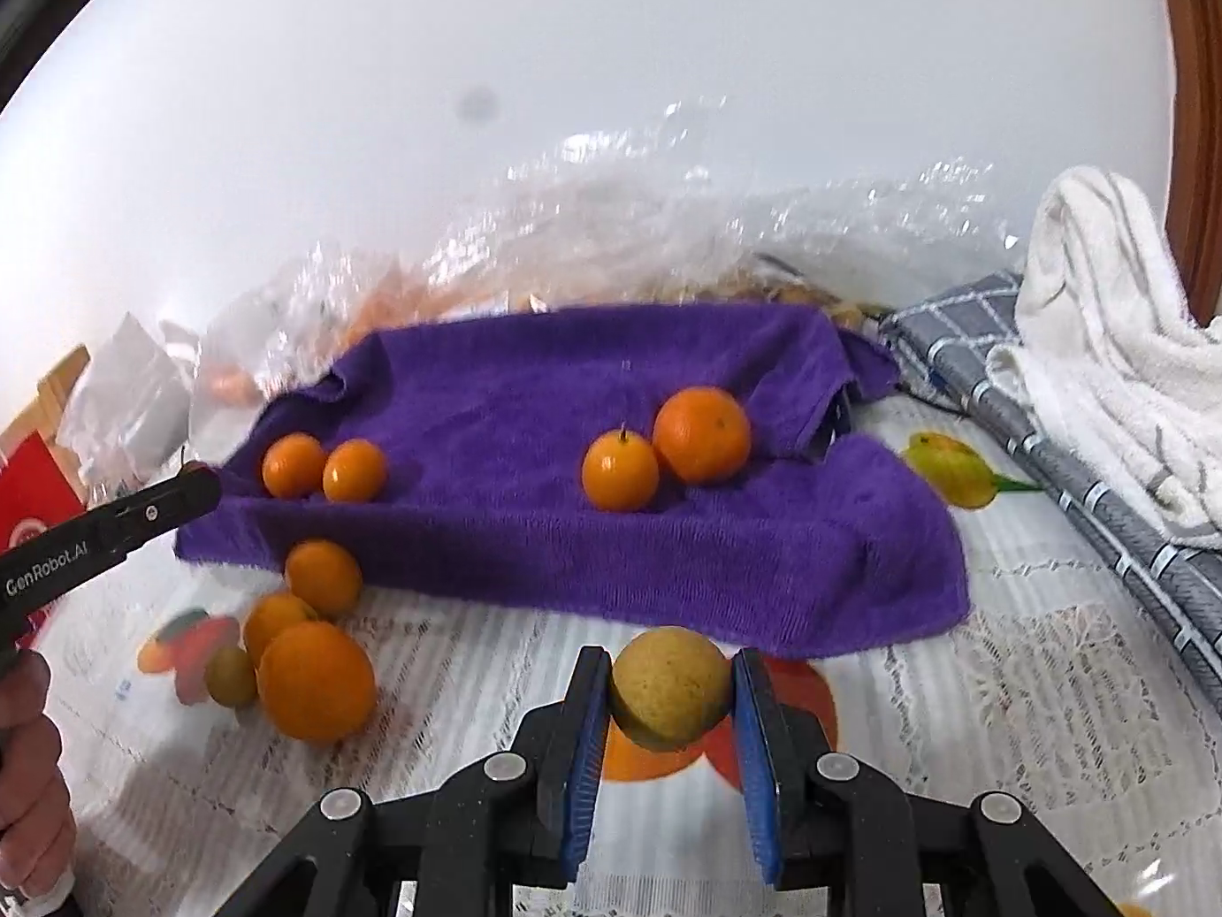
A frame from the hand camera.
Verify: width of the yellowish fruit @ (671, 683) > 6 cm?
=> Nope.
